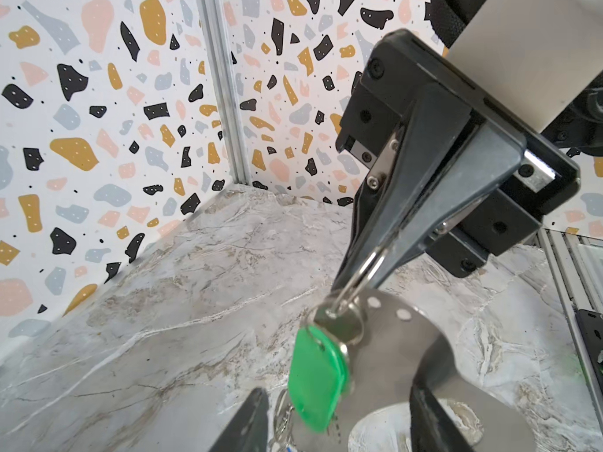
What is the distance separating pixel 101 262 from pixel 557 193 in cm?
63.1

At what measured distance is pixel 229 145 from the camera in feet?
2.57

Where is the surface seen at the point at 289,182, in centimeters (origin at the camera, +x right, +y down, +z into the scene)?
(-2.8, -10.6, 80.1)

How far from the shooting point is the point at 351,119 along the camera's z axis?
14.8 cm

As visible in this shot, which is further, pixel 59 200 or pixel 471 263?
pixel 59 200

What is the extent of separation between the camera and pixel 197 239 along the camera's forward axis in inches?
24.16

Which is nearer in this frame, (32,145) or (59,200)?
(32,145)

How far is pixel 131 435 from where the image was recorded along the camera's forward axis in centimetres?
34.4

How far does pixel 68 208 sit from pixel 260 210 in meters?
0.32

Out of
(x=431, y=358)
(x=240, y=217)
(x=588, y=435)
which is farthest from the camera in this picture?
(x=240, y=217)

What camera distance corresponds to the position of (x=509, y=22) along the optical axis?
0.10 meters

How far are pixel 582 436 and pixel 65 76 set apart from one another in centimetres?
78.6

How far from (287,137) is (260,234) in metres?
0.25

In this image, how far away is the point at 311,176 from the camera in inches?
29.97

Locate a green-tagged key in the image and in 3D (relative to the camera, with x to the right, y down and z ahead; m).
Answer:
(316, 381), at (0.005, 0.044, 0.089)

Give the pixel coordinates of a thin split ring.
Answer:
(360, 273)

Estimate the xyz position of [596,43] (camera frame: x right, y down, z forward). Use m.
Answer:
(0.092, -0.053, 0.084)

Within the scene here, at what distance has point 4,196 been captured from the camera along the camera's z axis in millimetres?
426

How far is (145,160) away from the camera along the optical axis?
0.59 m
